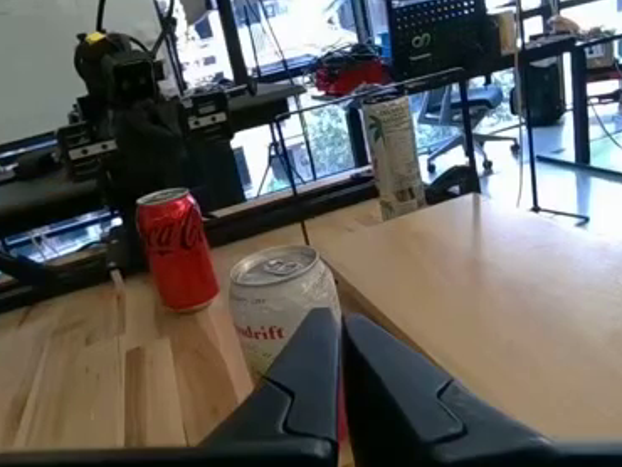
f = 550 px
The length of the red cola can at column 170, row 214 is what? 12.7 cm.
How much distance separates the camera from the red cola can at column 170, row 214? 53.9 cm.
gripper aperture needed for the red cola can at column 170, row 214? 6.3 cm.
